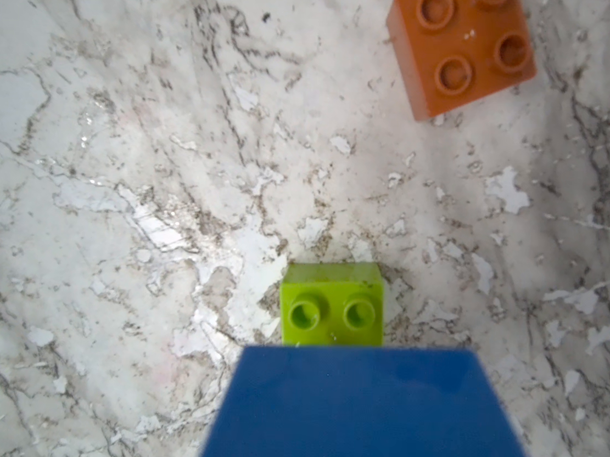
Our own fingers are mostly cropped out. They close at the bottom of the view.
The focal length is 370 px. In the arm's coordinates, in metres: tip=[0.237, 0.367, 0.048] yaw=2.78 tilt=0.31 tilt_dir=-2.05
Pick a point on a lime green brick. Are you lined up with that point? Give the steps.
Lime green brick: pixel (331, 294)
Where the gripper would land: (337, 352)
Error right in the picture ~ -0.003 m
Error up in the picture ~ 0.028 m
Picture right, in the arm's axes = (cos(yaw), sin(yaw)) = (cos(2.78), sin(2.78)) = (-0.935, 0.354)
Picture up, in the arm's axes = (-sin(yaw), cos(yaw)) = (-0.354, -0.935)
Move = error right * picture right + error up * picture up = -0.003 * (-0.935, 0.354) + 0.028 * (-0.354, -0.935) = (-0.007, -0.027) m
Goal = tip + move = (0.237, 0.367) + (-0.007, -0.027) = (0.230, 0.340) m
Distance to move = sqrt((-0.007)**2 + (-0.027)**2) = 0.028 m
Lined up (within 0.02 m)? 0.028 >= 0.02, so no
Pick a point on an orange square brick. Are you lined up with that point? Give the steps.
Orange square brick: pixel (459, 34)
Where the gripper would land: (337, 352)
Error right in the picture ~ 0.031 m
Error up in the picture ~ 0.097 m
Picture right, in the arm's axes = (cos(yaw), sin(yaw)) = (cos(2.78), sin(2.78)) = (-0.935, 0.354)
Picture up, in the arm's axes = (-sin(yaw), cos(yaw)) = (-0.354, -0.935)
Move = error right * picture right + error up * picture up = 0.031 * (-0.935, 0.354) + 0.097 * (-0.354, -0.935) = (-0.063, -0.080) m
Goal = tip + move = (0.237, 0.367) + (-0.063, -0.080) = (0.174, 0.287) m
Distance to move = sqrt((-0.063)**2 + (-0.080)**2) = 0.102 m
Lined up (within 0.02 m)? 0.102 >= 0.02, so no
